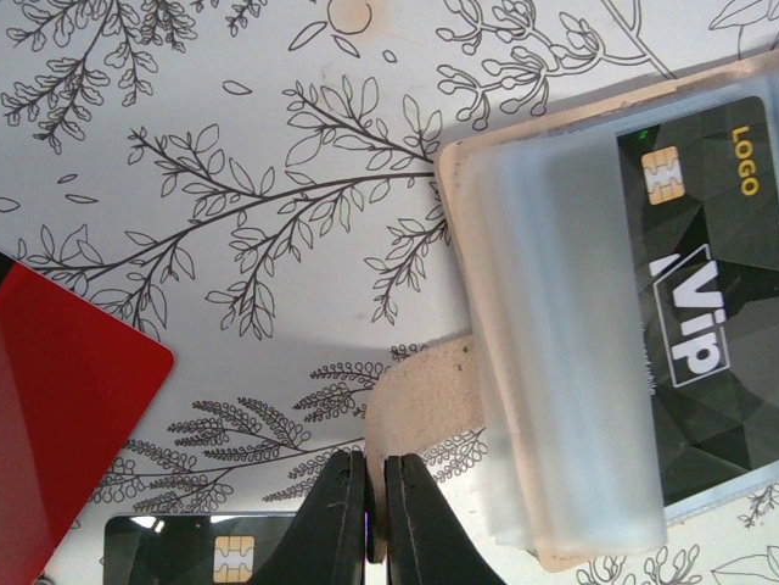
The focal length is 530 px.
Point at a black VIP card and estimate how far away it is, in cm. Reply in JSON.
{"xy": [728, 384], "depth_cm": 11.9}
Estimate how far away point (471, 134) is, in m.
0.114
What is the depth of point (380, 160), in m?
0.111
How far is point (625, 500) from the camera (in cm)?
11.6
